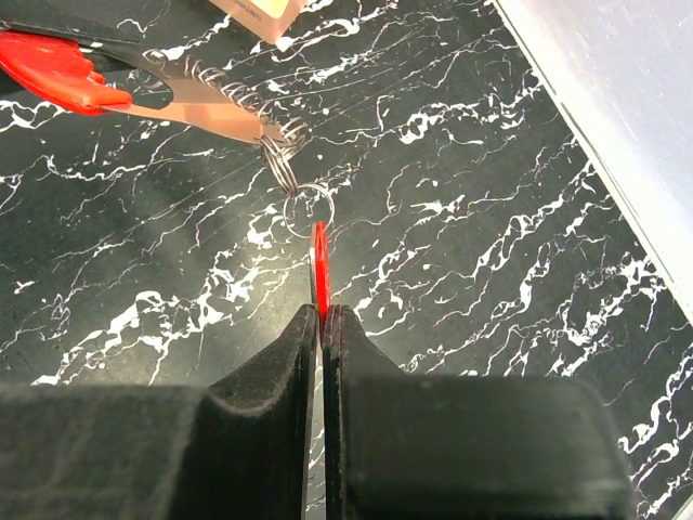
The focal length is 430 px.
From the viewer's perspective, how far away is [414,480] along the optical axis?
30mm

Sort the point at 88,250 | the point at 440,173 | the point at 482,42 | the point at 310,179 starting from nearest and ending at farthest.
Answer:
the point at 88,250, the point at 310,179, the point at 440,173, the point at 482,42

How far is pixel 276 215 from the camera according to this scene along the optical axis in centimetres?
40.8

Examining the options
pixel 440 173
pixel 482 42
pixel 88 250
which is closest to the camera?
pixel 88 250

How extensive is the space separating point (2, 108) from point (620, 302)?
0.658 m

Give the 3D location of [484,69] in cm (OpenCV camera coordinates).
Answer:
(15.7, -22.3, 48.5)

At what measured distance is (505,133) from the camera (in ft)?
1.586

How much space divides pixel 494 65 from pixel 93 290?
0.480 meters

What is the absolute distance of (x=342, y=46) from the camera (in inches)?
17.46

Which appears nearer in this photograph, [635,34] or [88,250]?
[88,250]

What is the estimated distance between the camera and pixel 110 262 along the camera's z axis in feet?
1.205

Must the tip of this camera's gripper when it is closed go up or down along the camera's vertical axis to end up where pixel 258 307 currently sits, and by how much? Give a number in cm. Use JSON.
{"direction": "down", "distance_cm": 2.3}

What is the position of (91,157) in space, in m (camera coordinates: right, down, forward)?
(-0.225, -0.094, 0.372)

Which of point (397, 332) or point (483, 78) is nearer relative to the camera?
point (397, 332)

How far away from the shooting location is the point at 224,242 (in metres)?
0.393

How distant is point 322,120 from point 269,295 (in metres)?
0.182

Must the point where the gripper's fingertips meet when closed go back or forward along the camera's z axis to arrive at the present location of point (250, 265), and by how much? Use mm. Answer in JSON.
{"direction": "forward", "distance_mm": 247}

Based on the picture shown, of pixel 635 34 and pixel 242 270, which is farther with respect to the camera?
pixel 635 34

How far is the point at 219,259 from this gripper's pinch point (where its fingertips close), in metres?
0.265

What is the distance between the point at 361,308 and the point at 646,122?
0.380 meters

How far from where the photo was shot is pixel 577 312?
48.3cm

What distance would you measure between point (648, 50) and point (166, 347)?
0.550 meters

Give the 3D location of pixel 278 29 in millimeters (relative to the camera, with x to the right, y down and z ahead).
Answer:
(-66, -224, 405)

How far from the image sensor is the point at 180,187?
0.388m

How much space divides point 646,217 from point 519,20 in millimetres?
284

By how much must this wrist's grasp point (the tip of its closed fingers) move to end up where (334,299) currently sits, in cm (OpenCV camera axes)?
(-0.5, 1.8, 26.5)

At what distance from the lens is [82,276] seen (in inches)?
14.19
